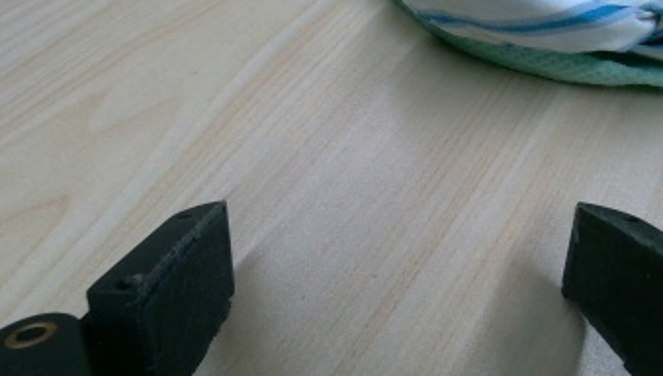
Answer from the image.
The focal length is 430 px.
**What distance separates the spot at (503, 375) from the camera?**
Roughly 9.1 centimeters.

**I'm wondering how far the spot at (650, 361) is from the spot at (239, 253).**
Approximately 8.9 centimeters.

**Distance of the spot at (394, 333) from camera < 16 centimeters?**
yep

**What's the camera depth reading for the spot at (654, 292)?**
Looks like 6.5 centimeters.

